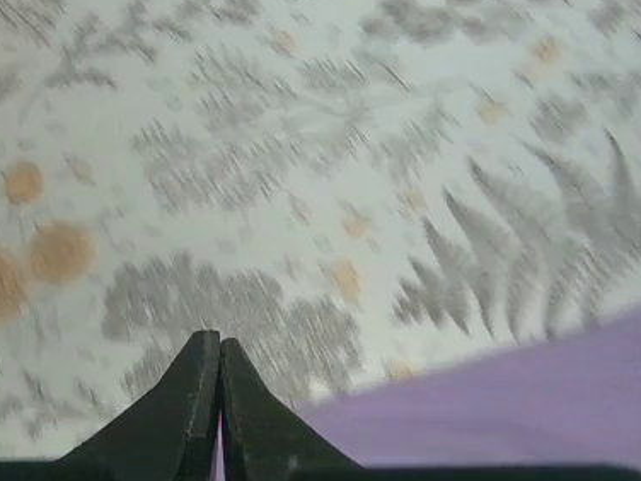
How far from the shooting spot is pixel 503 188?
352 mm

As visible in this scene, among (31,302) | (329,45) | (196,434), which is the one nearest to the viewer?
(196,434)

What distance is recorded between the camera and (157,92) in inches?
12.72

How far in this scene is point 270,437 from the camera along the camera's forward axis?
0.286 feet

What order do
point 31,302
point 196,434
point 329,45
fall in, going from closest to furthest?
1. point 196,434
2. point 31,302
3. point 329,45

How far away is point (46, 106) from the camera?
0.31 metres

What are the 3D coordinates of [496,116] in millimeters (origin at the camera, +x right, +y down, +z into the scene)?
(87, -61, 352)

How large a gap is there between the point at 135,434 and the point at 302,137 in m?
0.26

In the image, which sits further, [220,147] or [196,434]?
[220,147]

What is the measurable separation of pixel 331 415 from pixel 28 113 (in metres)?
0.21

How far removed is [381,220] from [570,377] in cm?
12.7

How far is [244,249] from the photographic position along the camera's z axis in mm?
330

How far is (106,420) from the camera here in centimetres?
31.8

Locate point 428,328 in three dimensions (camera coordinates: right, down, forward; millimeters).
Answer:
(53, 44, 346)

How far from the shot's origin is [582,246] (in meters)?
0.36

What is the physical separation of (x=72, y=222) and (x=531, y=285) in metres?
0.23

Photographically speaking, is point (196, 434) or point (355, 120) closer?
point (196, 434)

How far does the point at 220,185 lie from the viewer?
32.8 centimetres

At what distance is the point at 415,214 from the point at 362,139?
0.05 meters

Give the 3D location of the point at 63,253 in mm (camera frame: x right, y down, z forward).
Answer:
(-126, 6, 315)

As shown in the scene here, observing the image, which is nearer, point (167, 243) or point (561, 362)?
point (167, 243)

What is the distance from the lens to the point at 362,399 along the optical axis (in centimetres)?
34.0
